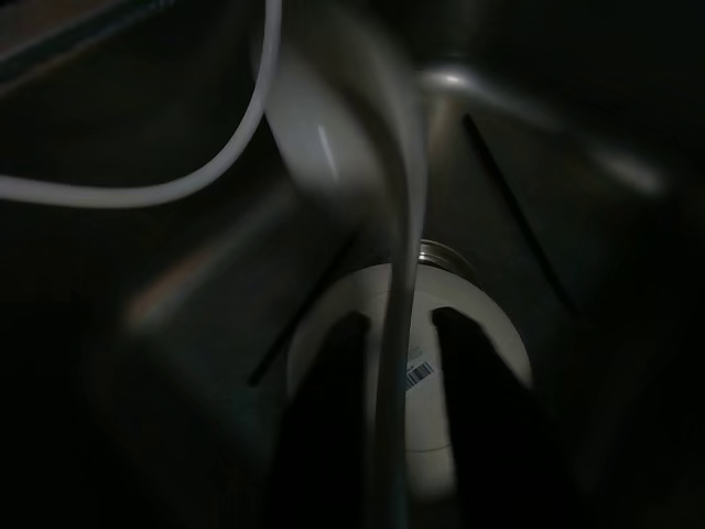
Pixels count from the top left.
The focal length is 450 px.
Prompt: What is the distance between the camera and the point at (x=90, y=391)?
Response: about 11.4 inches

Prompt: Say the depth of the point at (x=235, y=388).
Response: about 12.8 inches

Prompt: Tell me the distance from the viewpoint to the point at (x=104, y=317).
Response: about 12.2 inches

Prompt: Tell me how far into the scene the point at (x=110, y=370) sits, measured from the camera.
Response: about 12.0 inches

